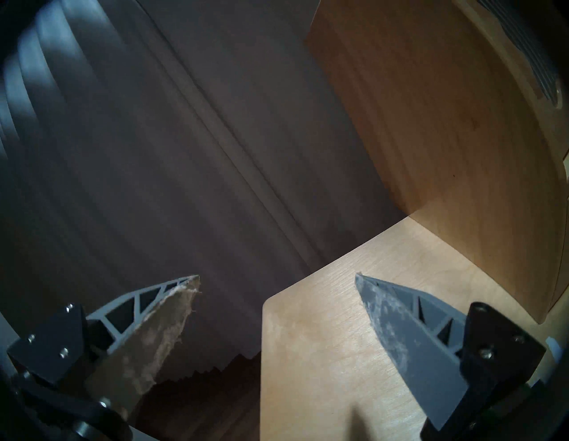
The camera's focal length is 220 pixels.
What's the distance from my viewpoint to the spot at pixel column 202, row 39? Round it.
Close to 76 cm.

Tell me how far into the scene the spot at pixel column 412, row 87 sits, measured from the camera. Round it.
About 19 cm from the camera.

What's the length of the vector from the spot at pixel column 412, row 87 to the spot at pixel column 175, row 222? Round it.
104 cm or so.

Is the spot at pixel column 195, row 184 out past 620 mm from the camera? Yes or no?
yes

